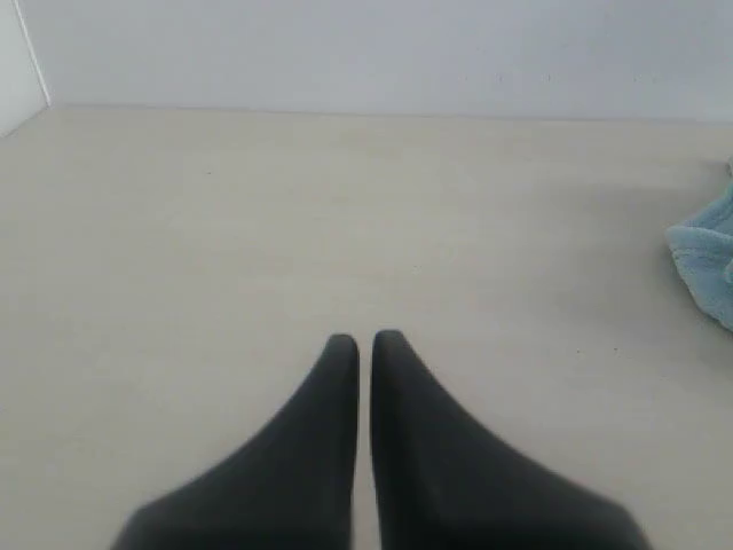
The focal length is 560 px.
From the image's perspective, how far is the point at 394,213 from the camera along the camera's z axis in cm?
48.2

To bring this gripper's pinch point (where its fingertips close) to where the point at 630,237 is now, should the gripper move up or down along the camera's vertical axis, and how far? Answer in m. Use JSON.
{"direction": "up", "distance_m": 0.041}

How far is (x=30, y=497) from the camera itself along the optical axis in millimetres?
274

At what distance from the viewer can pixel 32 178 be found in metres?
0.533

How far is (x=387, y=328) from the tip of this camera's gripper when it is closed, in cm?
24.9

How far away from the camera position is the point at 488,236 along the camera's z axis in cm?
45.2

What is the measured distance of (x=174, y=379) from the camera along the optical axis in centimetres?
33.3

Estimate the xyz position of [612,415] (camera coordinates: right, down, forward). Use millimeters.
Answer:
(136, 91, 312)

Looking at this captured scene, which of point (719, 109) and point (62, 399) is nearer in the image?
point (62, 399)

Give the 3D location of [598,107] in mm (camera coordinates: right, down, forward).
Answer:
(258, -157, 627)

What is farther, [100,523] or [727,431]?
[727,431]

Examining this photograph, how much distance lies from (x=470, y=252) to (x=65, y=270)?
302 millimetres

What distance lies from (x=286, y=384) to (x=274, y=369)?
14 millimetres

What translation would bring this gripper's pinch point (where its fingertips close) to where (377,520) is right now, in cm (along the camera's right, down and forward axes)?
(0.5, 9.6, 14.7)

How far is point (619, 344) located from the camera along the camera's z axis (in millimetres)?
356

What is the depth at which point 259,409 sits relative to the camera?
1.035ft

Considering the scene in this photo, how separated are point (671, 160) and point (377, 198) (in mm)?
298

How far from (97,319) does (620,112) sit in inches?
22.06

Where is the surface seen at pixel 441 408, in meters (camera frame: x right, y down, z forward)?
(0.012, 0.024, 0.084)

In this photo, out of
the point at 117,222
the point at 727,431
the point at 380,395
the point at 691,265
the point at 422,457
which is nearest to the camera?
the point at 422,457

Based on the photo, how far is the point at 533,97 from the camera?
626 mm

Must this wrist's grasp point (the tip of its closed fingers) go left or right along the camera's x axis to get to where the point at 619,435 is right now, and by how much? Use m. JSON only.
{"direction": "right", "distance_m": 0.133}

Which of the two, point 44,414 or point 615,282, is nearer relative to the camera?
point 44,414

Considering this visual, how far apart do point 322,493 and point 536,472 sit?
25 millimetres

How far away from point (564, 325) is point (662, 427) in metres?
0.083

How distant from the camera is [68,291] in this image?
398mm

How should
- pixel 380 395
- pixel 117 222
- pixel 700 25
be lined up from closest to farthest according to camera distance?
pixel 380 395 < pixel 117 222 < pixel 700 25
